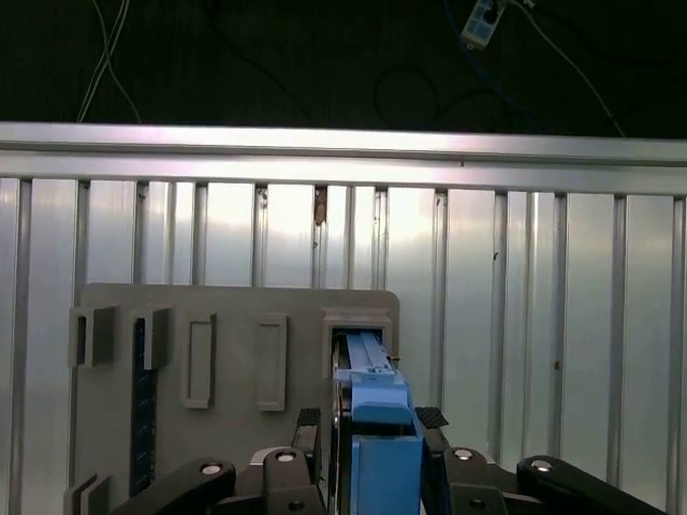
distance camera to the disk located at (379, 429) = 12.5 centimetres
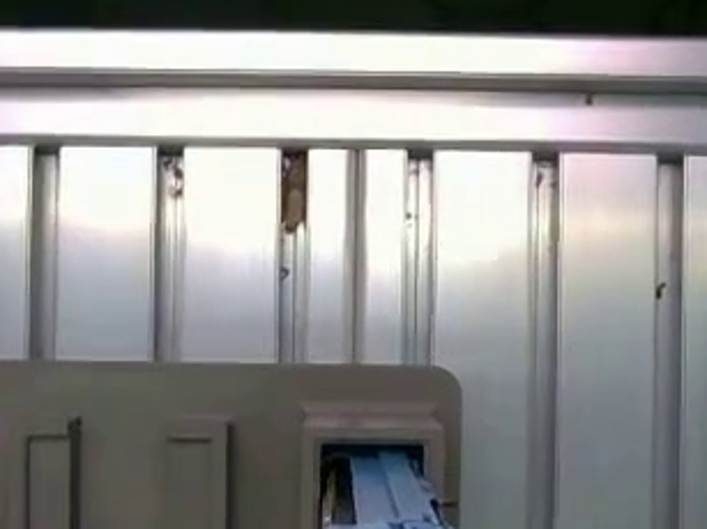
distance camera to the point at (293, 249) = 29.8 centimetres
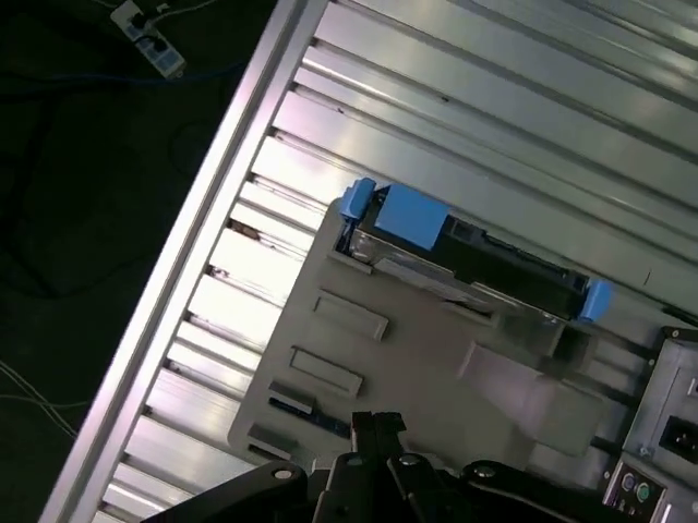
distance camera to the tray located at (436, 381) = 32.7 centimetres
